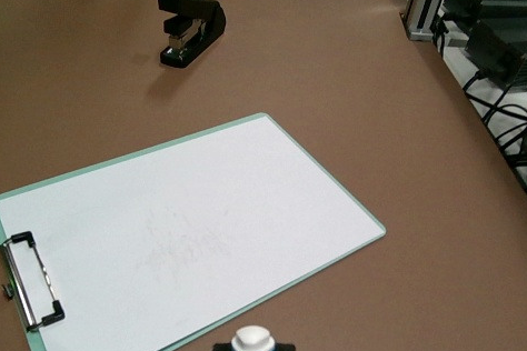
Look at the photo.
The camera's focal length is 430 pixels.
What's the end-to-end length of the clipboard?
Around 30.9 cm long.

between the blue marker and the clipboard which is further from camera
The clipboard sits farther back.

